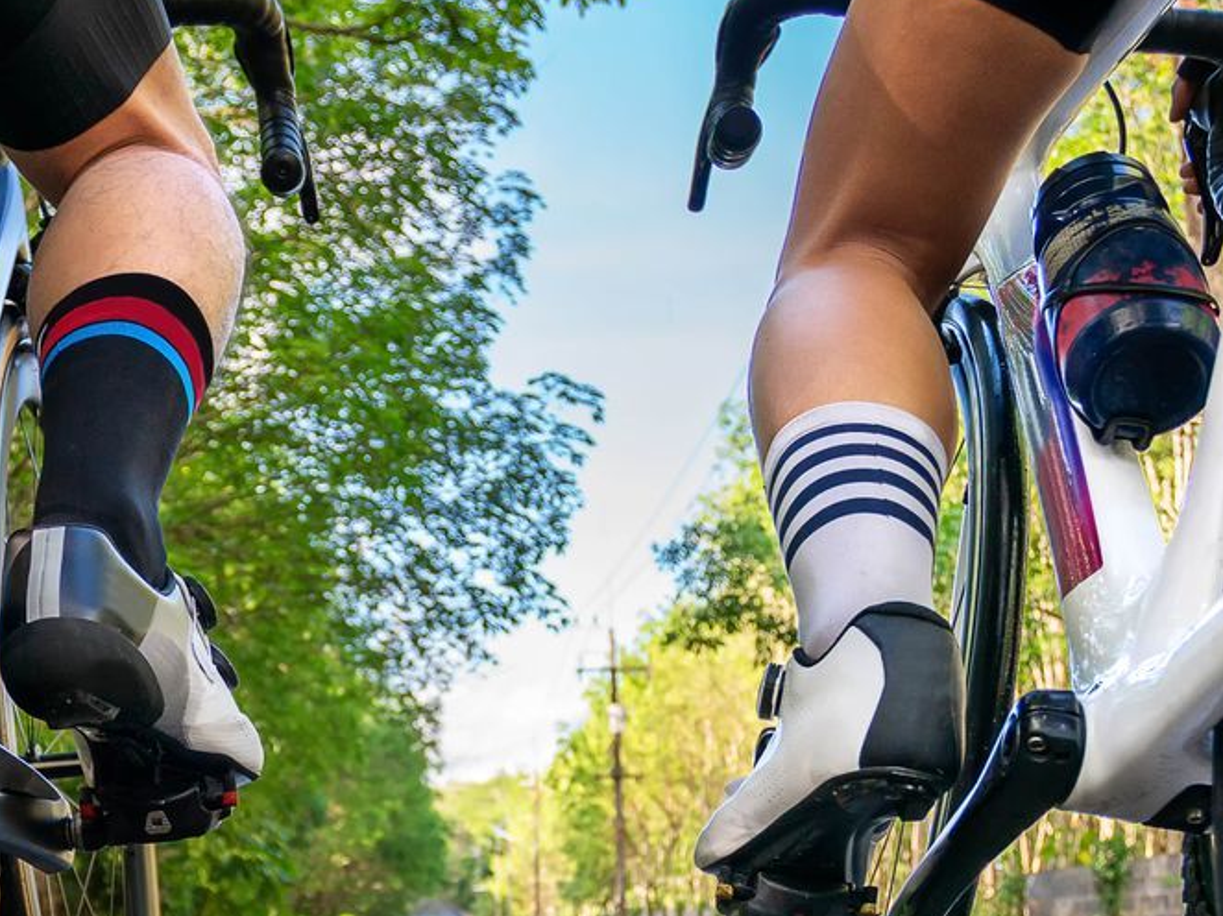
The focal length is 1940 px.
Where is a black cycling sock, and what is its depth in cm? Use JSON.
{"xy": [119, 407], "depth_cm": 127.2}
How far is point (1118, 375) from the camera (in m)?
1.243
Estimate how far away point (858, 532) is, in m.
1.167
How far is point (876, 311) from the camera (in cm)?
127.7
